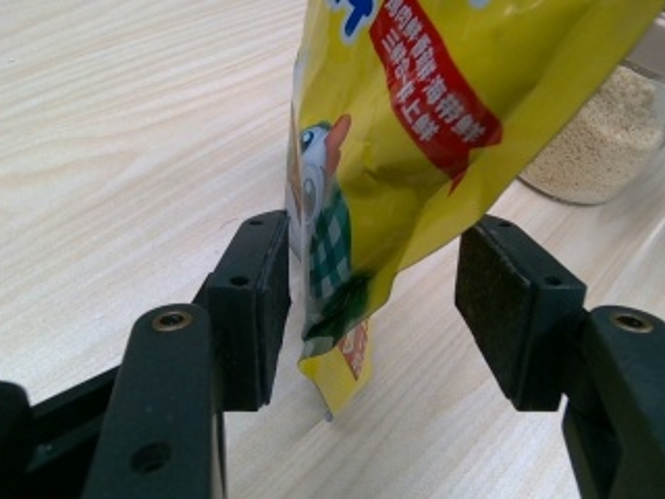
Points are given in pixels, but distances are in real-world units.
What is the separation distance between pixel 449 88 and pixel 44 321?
0.159m

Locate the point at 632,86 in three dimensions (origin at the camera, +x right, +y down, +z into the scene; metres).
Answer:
(0.125, -0.068, 0.183)

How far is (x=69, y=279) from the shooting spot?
171 mm

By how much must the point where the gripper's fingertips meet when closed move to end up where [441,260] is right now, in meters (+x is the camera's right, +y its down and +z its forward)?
(0.036, 0.003, 0.090)

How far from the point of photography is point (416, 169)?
0.207 ft

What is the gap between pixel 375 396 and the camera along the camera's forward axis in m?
0.161

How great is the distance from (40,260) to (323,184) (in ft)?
0.462

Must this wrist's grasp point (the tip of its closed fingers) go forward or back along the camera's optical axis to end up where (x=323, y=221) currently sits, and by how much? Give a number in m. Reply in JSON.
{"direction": "back", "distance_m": 0.026}

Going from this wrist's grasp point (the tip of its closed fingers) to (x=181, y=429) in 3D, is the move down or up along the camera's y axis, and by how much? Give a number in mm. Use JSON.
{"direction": "down", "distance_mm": 20}

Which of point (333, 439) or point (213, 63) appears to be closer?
point (333, 439)

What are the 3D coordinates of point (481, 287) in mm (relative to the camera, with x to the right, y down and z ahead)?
(33, 8, 98)

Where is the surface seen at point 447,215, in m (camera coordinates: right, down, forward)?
(0.016, -0.005, 0.062)

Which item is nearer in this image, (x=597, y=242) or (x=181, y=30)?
(x=597, y=242)

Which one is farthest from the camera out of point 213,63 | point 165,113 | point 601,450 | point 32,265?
point 213,63

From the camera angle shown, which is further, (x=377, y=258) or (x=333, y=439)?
(x=333, y=439)

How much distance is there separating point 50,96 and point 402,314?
0.661ft

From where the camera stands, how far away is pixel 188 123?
230 mm

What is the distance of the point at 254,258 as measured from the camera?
3.49 inches

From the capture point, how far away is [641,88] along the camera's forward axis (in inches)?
7.18

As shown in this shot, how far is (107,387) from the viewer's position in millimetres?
72

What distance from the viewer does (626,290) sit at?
20.7cm

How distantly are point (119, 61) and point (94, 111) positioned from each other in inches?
1.73

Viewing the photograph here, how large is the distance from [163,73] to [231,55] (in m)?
0.043

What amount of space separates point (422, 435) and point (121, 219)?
0.146 m

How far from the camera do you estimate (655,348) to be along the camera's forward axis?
0.215ft

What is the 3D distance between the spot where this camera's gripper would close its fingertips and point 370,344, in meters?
0.067

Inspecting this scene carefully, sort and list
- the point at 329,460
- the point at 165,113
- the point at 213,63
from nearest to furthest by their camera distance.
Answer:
1. the point at 329,460
2. the point at 165,113
3. the point at 213,63
